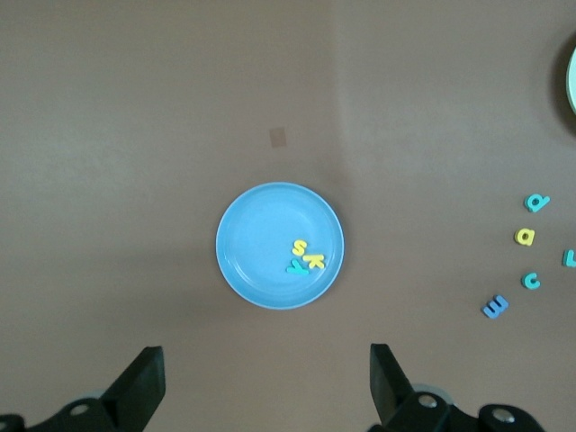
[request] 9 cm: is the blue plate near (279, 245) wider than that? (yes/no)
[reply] Yes.
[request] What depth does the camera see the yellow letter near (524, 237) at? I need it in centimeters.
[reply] Roughly 54.5 cm.
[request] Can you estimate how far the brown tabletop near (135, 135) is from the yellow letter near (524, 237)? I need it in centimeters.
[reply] Roughly 63.5 cm.
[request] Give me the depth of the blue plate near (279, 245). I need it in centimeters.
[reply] Roughly 55.4 cm.
